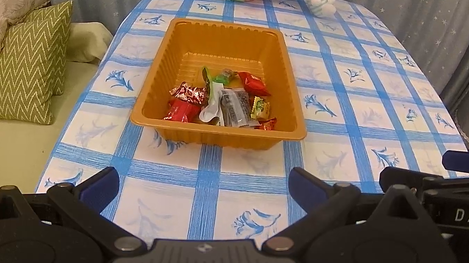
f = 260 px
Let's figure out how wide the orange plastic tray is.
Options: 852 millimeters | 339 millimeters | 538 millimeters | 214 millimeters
214 millimeters
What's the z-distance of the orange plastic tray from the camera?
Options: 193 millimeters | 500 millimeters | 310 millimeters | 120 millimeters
500 millimeters
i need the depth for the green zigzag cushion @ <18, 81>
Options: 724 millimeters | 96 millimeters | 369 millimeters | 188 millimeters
724 millimeters
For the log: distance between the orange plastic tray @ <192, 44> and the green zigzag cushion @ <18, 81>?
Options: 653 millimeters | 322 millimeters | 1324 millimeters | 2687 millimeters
653 millimeters
